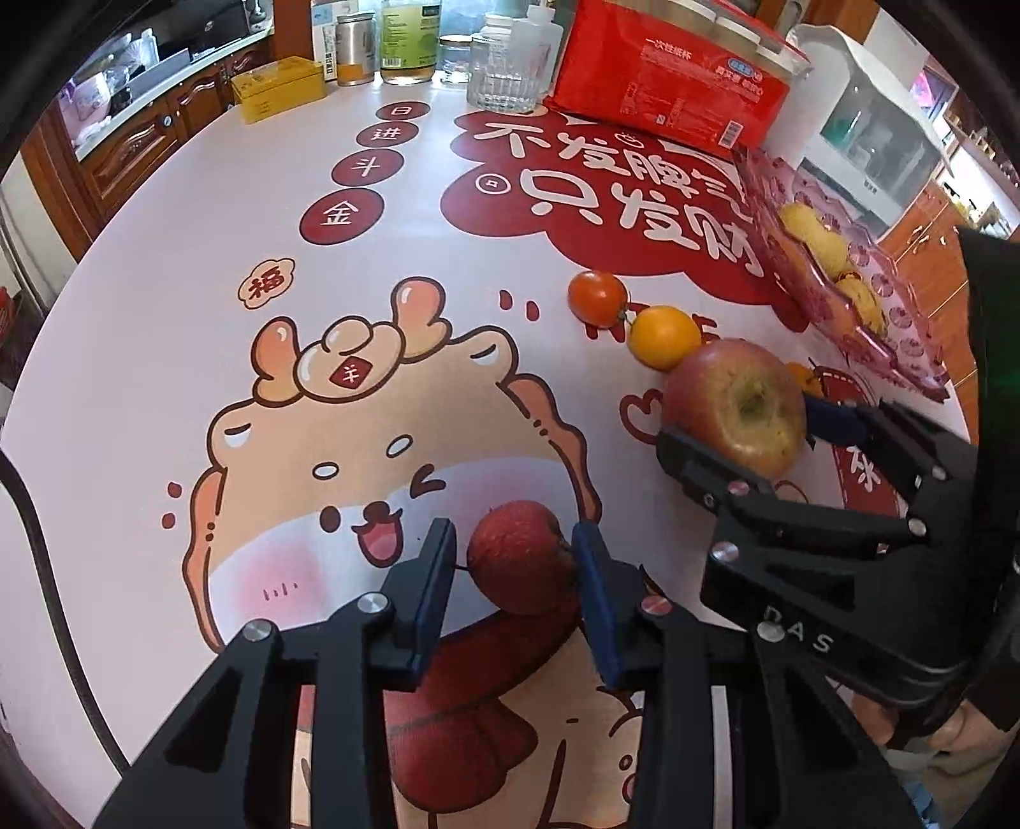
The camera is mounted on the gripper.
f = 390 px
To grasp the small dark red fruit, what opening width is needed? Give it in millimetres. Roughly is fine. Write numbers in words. twenty-eight millimetres
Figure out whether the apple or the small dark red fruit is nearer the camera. the small dark red fruit
